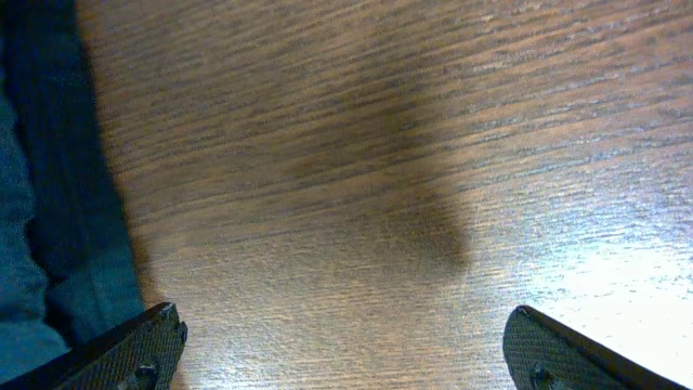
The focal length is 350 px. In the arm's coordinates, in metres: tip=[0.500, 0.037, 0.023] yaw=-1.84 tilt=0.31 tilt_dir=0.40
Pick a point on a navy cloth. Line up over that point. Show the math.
Navy cloth: at (68, 283)
Spot straight below the gripper: (359, 277)
Gap right in the image ≈ -0.126 m
Gap up in the image ≈ -0.014 m
Image right, in the arm's axes = (cos(yaw), sin(yaw)) = (cos(-1.84), sin(-1.84)) = (-0.266, -0.964)
Image up, in the arm's axes = (-sin(yaw), cos(yaw)) = (0.964, -0.266)
Move = gap right · image right + gap up · image up = -0.126 · (-0.266, -0.964) + (-0.014) · (0.964, -0.266) = (0.020, 0.125) m
Target = tip + move = (0.500, 0.037) + (0.020, 0.125) = (0.520, 0.162) m
Distance to move = √(0.020² + 0.125²) = 0.127 m
Already lined up (within 0.02 m)? 0.127 ≥ 0.02, so no
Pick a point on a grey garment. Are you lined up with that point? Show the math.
Grey garment: at (33, 345)
Spot straight below the gripper: (359, 277)
Gap right in the image ≈ -0.149 m
Gap up in the image ≈ -0.045 m
Image right, in the arm's axes = (cos(yaw), sin(yaw)) = (cos(-1.84), sin(-1.84)) = (-0.266, -0.964)
Image up, in the arm's axes = (-sin(yaw), cos(yaw)) = (0.964, -0.266)
Move = gap right · image right + gap up · image up = -0.149 · (-0.266, -0.964) + (-0.045) · (0.964, -0.266) = (-0.004, 0.156) m
Target = tip + move = (0.500, 0.037) + (-0.004, 0.156) = (0.496, 0.193) m
Distance to move = √((-0.004)² + 0.156²) = 0.156 m
Lined up (within 0.02 m)? 0.156 ≥ 0.02, so no
